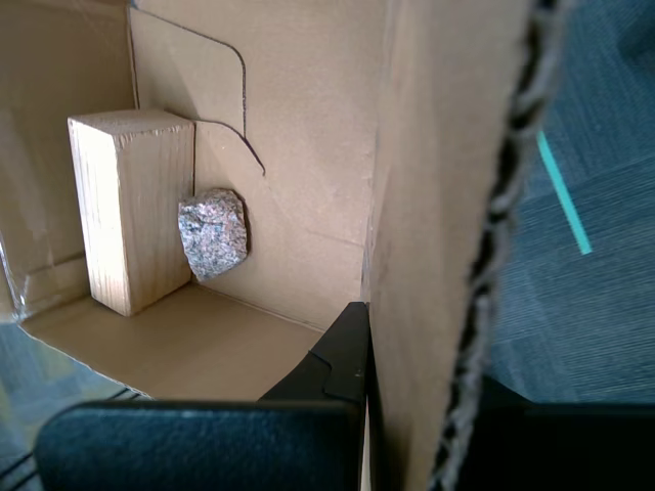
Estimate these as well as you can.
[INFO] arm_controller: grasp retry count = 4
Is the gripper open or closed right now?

It looks open, with its dark fingers on either side of the box's wall.

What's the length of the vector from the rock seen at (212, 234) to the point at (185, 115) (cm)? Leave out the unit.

7.7

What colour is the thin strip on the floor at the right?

Teal green

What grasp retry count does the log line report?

The log line reports a grasp retry count of 4.

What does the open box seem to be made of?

It seems to be made of corrugated cardboard.

